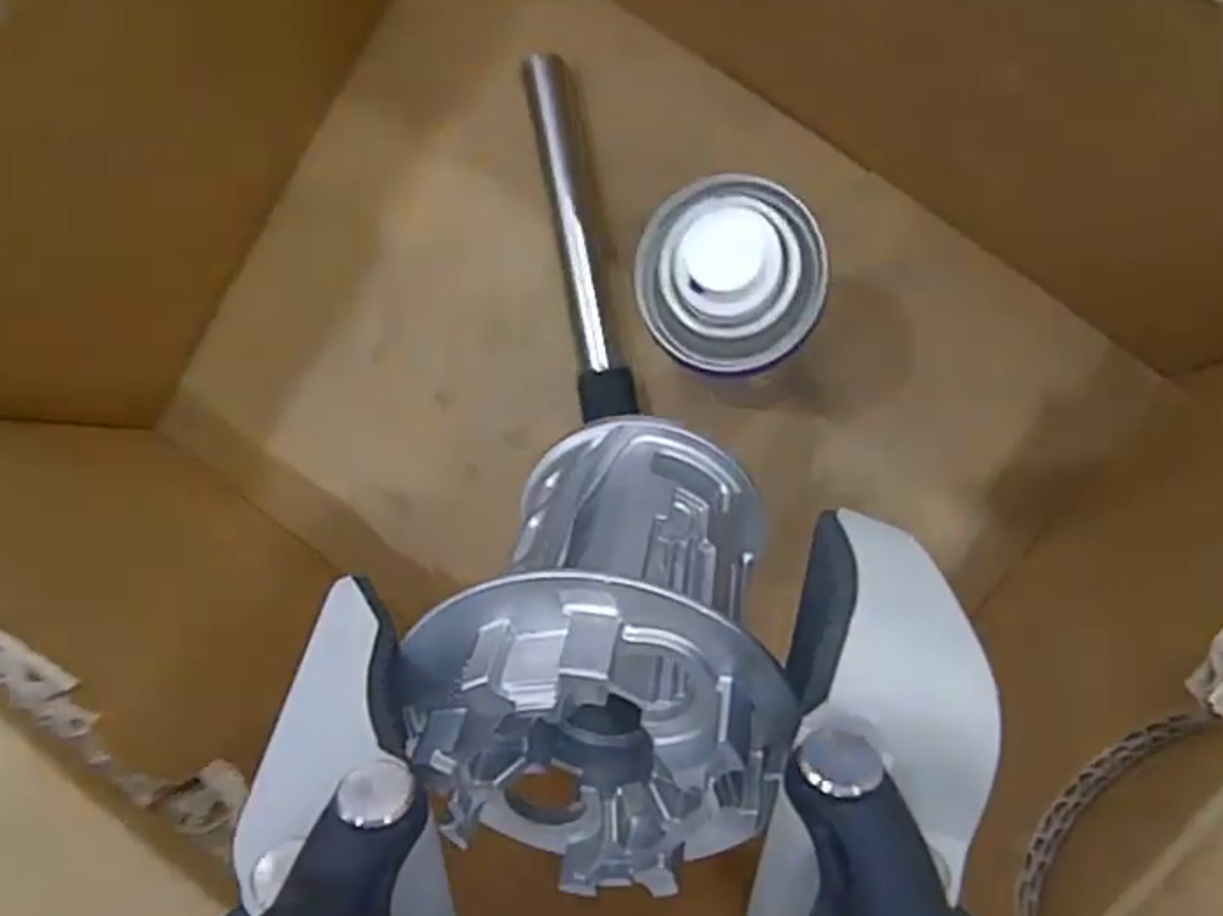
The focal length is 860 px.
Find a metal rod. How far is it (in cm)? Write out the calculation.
Pixel: (544, 76)
Edges: (542, 54), (604, 370)
Span in pixels = sqrt((604 - 542)^2 + (370 - 54)^2) = 322 px
Real span: about 10.7 cm
Depth = focal length * real span / span in pixels = 860 * 10.7 / 322 = 28.6 cm
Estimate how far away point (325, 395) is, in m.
0.315
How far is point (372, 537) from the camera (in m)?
0.319
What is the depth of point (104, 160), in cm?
21.9
